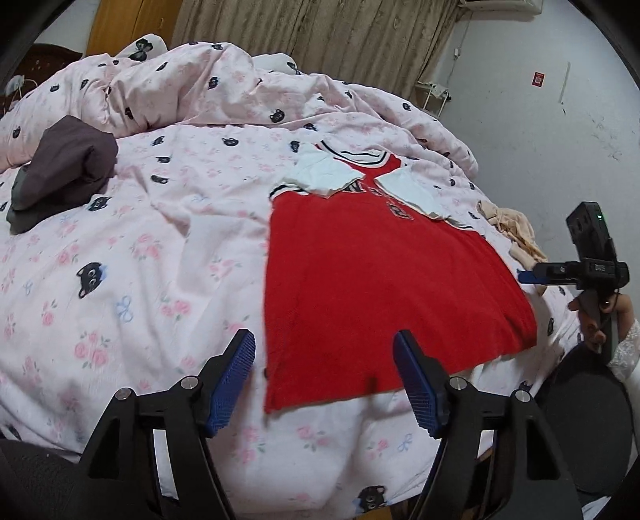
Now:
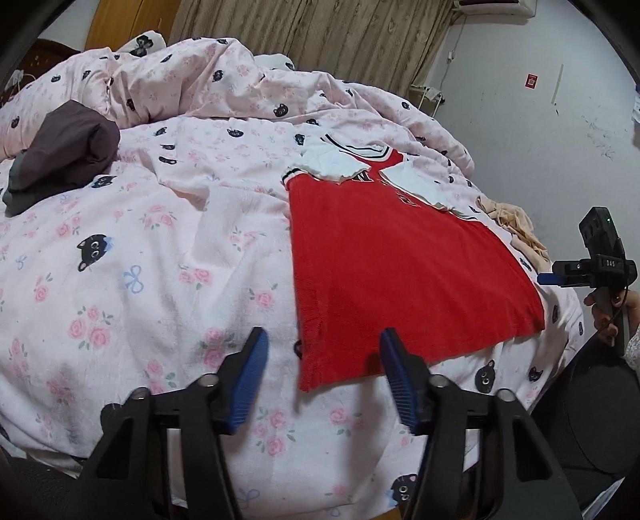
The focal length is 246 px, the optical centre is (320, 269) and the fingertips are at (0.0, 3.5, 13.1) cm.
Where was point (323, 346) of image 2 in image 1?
[289, 373]
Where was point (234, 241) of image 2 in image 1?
[213, 271]
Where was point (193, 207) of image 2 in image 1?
[179, 234]
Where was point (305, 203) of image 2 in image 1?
[287, 224]
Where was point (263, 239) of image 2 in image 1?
[237, 270]
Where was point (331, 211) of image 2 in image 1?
[314, 231]
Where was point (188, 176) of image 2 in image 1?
[178, 197]
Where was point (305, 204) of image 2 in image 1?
[287, 225]
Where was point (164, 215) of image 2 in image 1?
[150, 245]
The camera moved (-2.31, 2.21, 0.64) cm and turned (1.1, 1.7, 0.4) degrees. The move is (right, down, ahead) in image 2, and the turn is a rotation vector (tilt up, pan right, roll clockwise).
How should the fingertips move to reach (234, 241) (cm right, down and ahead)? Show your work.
Match in image 1: (213, 271)
Lens distortion: small
With the camera's turn undone = (213, 271) rotated by (-1.1, -1.7, -0.4) degrees = (204, 277)
Shift in y = 277 - 241 = 36 px
Pixels from centre = 277 - 269 = 8 px
Depth = (focal length * move down - pixels from centre * move ahead) / shift = (246 * 2.21 - 8 * 0.64) / 36 = (543.66 - 5.12) / 36 = 538.54 / 36 = 15.0 cm
Right of the camera ~ -5.5 cm
Down from the camera ~ -1.8 cm
From the fingertips = (right, down, depth) - fingertips = (-5.5, -1.8, 15.0) - (0.0, 3.5, 13.1) = (-5.5, -5.3, 1.9) cm
Between the fingers? no
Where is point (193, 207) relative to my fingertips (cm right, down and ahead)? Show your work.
Match in image 1: (179, 234)
Lens distortion: too large to triangulate
Depth ~ 16.2 cm
Right of the camera ~ -9.5 cm
Down from the camera ~ -4.6 cm
From the fingertips = (right, down, depth) - fingertips = (-9.5, -4.6, 16.2) - (0.0, 3.5, 13.1) = (-9.5, -8.1, 3.1) cm
Between the fingers? no
